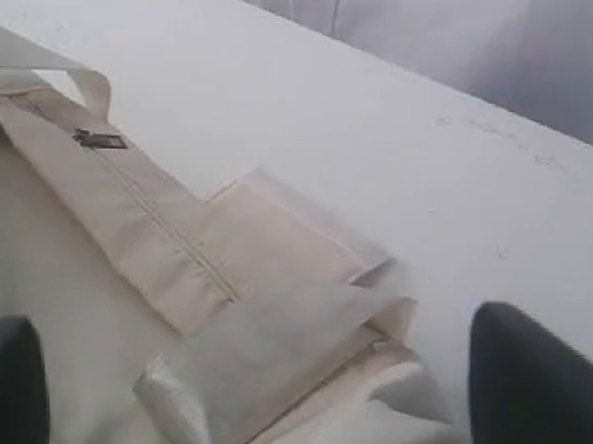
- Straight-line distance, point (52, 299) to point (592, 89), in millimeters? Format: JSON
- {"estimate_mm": 466}
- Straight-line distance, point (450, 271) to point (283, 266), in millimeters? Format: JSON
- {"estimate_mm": 102}
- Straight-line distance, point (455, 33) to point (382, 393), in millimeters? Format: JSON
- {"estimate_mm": 457}
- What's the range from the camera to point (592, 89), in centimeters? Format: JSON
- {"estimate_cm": 64.6}
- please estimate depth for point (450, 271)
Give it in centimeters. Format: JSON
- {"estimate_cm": 50.9}
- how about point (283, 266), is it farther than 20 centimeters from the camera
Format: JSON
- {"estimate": true}
